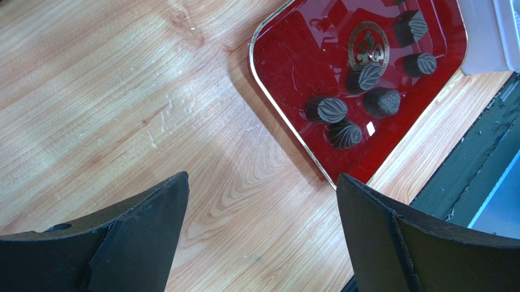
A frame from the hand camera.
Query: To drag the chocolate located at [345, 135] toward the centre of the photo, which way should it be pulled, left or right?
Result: left
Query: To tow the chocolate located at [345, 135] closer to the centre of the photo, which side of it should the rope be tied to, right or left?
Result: left
